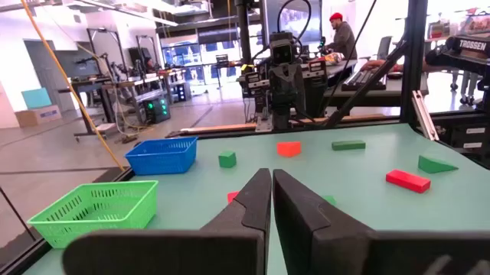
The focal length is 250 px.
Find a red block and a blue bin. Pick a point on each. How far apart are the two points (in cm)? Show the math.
Red block: pixel (406, 179), depth ≈ 43.1 cm
Blue bin: pixel (161, 156), depth ≈ 56.6 cm
Gap in the image plane ≈ 47.7 cm
Depth gap = 56.6 − 43.1 = 13.5 cm
Total distance = √(gap in the image plane² + depth gap²) = √(47.7² + 13.5²) = 49.6 cm
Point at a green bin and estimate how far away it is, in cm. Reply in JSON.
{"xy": [115, 205], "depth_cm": 44.7}
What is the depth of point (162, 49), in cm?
474.9
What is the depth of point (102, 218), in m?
0.436
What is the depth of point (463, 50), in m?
0.786
